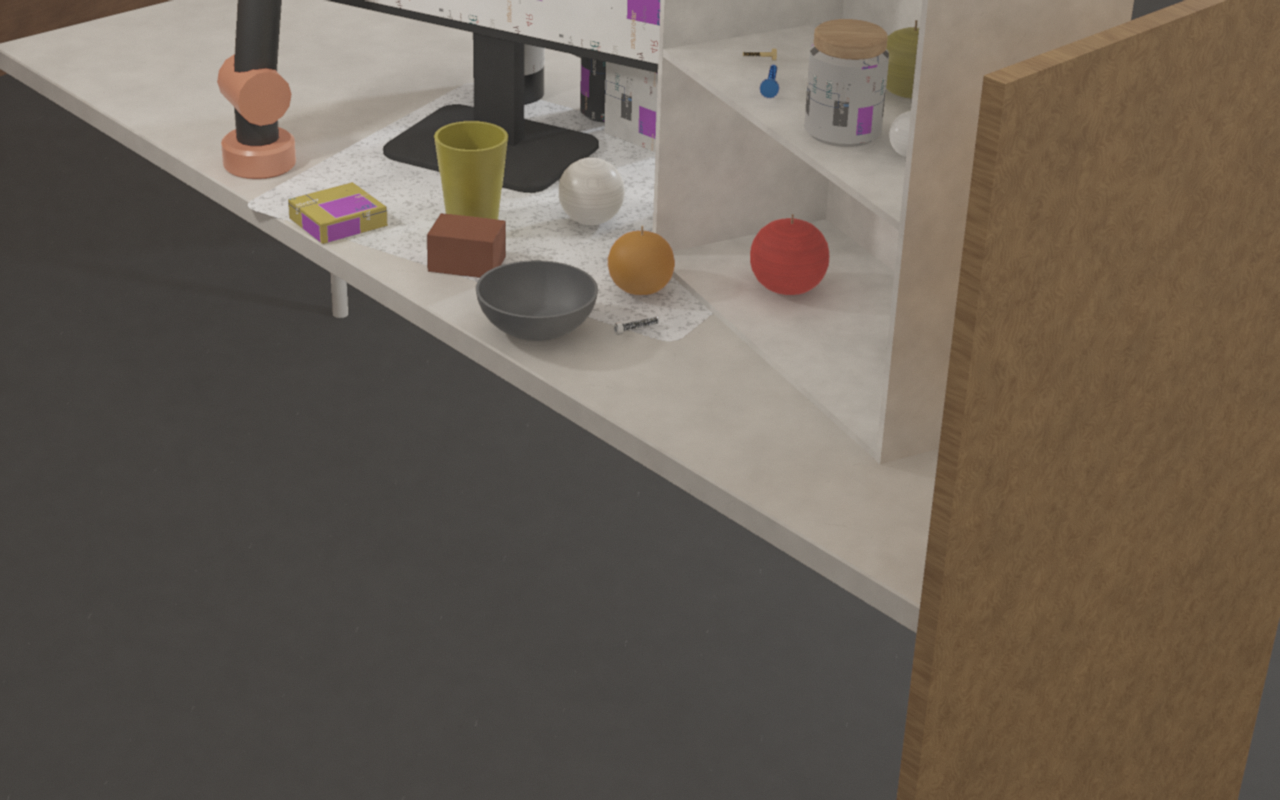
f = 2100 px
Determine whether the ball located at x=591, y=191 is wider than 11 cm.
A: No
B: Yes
A
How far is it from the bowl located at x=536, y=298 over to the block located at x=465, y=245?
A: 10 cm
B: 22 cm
A
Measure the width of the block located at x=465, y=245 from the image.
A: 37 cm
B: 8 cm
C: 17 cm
B
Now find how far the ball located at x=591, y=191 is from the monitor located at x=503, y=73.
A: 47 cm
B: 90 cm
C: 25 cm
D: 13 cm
C
